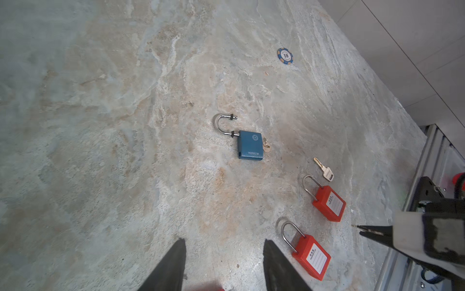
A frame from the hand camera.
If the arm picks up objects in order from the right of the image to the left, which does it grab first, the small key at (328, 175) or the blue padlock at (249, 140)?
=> The small key.
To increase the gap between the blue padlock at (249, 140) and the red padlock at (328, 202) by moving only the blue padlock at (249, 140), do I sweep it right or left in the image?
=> Left.
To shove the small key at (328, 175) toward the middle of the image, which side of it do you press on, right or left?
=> Right.
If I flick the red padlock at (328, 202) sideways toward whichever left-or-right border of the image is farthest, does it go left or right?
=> Left.
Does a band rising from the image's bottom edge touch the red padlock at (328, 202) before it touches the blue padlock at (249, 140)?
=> Yes.
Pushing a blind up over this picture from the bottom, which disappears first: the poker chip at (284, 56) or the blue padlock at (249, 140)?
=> The blue padlock.
